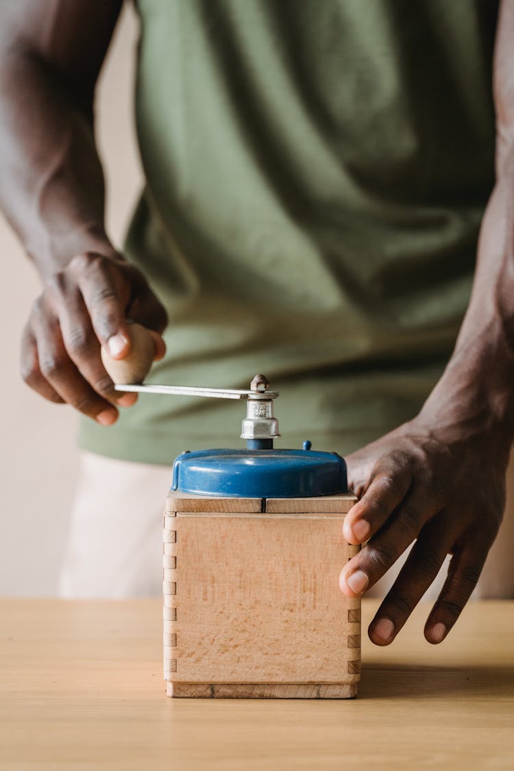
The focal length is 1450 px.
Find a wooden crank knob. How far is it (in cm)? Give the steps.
Location: (134, 358)
Opposite edges: (114, 382), (149, 332)
Size in the image = sqrt((149 - 114)**2 + (382 - 332)**2) = 61 px
Real size ~ 3.9 cm
Depth = focal length * real size / size in the image = 1450 * 3.9 / 61 = 92.7 cm
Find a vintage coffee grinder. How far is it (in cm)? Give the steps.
Location: (256, 565)
Opposite edges: (236, 390), (273, 696)
Size in the image = sqrt((273 - 236)**2 + (696 - 390)**2) = 308 px
Real size ~ 16.8 cm
Depth = focal length * real size / size in the image = 1450 * 16.8 / 308 = 79.1 cm
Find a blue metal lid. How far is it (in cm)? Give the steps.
Location: (259, 473)
Opposite edges: (174, 473), (345, 473)
Size in the image = 345 - 174 = 171 px
Real size ~ 9.3 cm
Depth = focal length * real size / size in the image = 1450 * 9.3 / 171 = 78.9 cm
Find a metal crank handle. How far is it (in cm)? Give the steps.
Location: (197, 390)
Opposite edges: (114, 386), (277, 395)
Size in the image = sqrt((277 - 114)**2 + (395 - 386)**2) = 163 px
Real size ~ 9.7 cm
Depth = focal length * real size / size in the image = 1450 * 9.7 / 163 = 86.3 cm
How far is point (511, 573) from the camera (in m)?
1.120
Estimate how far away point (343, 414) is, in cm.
114.7
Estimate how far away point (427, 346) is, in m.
1.155
